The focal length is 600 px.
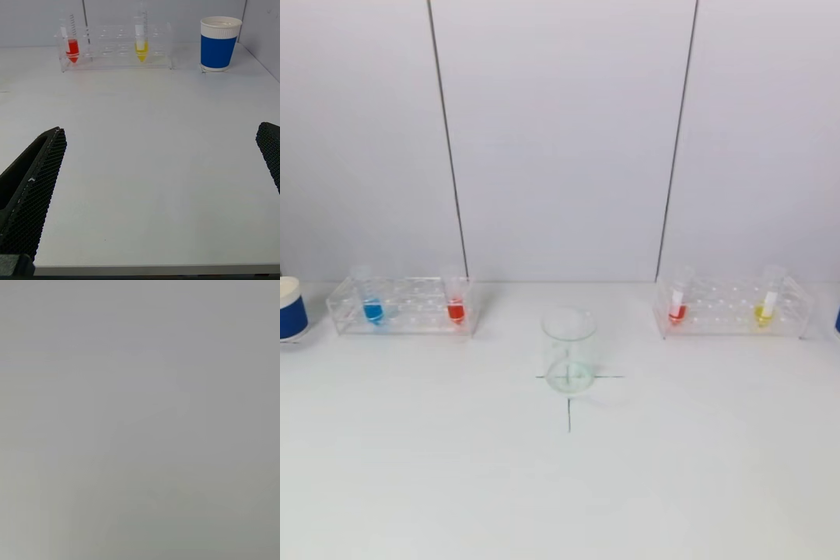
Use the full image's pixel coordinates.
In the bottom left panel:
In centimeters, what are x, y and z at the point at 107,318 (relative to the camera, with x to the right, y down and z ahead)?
(-1.9, -6.0, 35.2)

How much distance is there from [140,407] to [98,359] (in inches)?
1.76

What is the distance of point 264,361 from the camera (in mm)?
314

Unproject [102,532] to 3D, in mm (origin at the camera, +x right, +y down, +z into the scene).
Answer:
(-15, 46, 251)

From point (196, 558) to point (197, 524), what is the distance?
16 millimetres

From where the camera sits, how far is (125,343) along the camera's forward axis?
1.096ft

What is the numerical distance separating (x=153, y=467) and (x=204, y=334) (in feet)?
0.321

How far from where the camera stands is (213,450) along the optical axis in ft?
0.906

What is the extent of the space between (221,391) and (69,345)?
92mm

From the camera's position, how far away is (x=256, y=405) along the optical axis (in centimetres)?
29.4

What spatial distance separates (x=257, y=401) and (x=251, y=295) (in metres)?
0.090

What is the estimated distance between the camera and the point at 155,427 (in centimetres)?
28.9

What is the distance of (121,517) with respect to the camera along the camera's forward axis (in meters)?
0.255

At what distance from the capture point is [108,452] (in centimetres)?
28.0

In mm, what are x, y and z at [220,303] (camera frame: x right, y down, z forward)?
(48, -69, 353)

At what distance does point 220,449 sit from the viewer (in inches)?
10.86

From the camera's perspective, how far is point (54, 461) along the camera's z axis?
0.280 metres

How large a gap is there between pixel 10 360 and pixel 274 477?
0.523 feet
